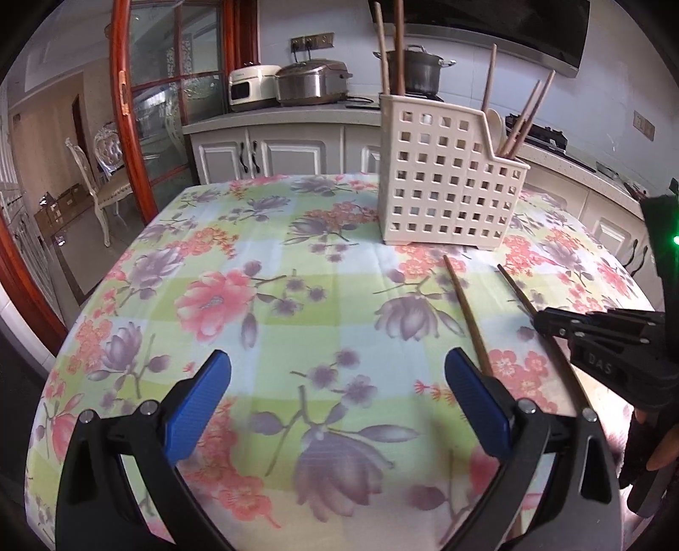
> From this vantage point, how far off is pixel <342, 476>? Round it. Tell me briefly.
Roughly 11 cm from the viewpoint.
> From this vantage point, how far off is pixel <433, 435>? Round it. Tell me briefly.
Roughly 13 cm from the viewpoint.
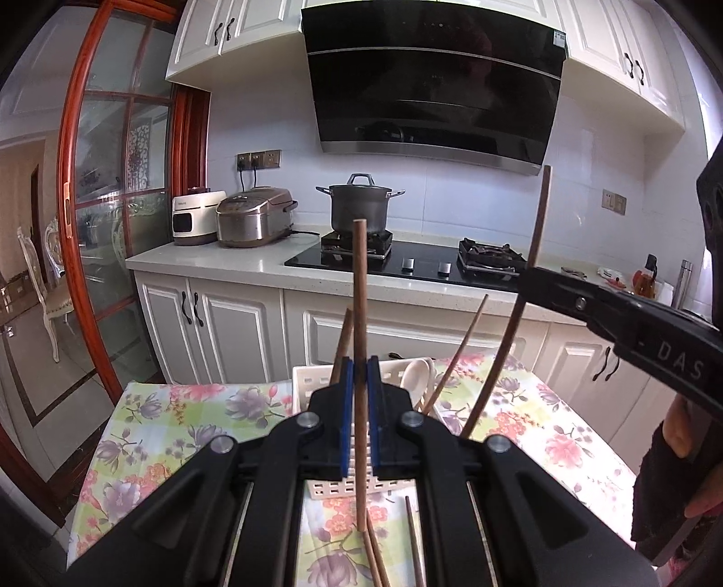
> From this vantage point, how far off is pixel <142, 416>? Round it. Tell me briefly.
Roughly 32 cm from the viewpoint.
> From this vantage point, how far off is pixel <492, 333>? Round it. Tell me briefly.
Roughly 67 cm from the viewpoint.
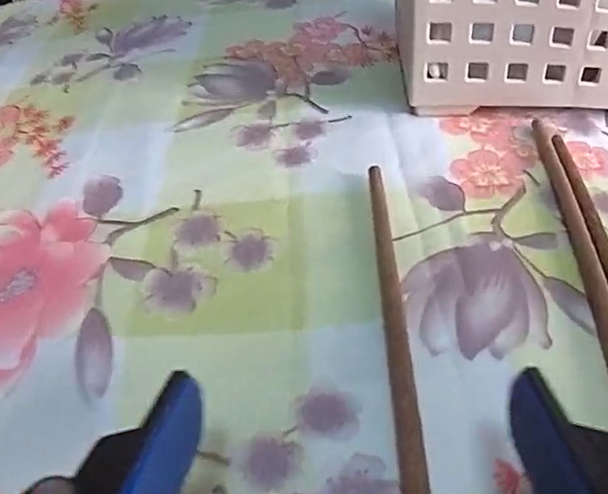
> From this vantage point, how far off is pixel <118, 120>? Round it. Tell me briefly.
Roughly 26 cm from the viewpoint.
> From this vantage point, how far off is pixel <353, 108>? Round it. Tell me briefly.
Roughly 25 cm from the viewpoint.
